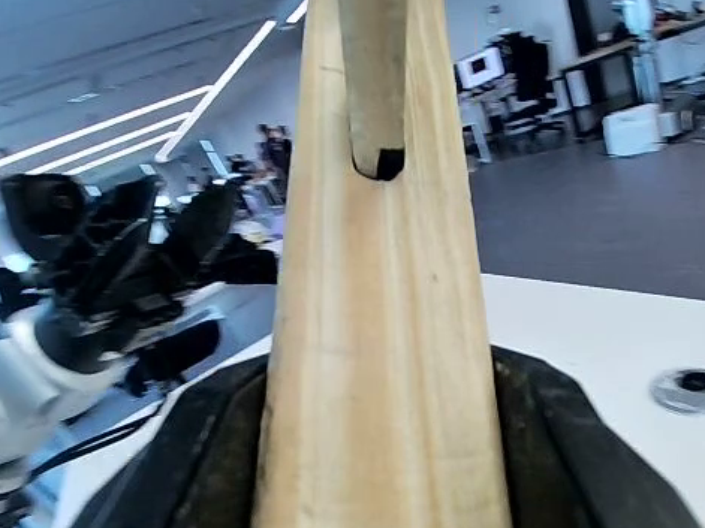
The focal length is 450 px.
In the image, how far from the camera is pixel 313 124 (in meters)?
0.099

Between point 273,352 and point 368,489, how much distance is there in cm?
2.9

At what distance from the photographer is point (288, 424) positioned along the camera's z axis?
7.1 centimetres

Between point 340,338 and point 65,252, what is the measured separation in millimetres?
247

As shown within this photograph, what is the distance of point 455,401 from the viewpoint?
71 millimetres

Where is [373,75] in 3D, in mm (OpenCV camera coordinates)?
(4, -30, 77)

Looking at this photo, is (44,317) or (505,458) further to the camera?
(44,317)

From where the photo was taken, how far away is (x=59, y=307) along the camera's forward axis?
27.9cm

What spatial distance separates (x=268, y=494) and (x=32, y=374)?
11.21 inches

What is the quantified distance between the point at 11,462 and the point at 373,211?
12.69 inches

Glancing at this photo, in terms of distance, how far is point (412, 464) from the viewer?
66mm

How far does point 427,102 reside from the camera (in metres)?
0.102

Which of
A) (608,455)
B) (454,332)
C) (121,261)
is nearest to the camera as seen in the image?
(608,455)

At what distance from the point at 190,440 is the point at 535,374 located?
0.053 metres

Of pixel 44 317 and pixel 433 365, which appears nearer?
pixel 433 365

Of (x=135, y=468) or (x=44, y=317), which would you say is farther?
(x=44, y=317)

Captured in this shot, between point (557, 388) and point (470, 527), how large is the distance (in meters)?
0.025

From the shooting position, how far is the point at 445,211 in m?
0.089

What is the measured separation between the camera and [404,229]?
0.282 ft

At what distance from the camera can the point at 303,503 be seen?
0.212ft

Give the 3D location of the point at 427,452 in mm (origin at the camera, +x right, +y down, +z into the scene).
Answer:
(11, 29, 67)

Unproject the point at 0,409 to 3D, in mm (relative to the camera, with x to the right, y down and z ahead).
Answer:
(-210, 88, 284)

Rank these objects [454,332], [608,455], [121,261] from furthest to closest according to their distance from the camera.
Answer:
[121,261] → [454,332] → [608,455]
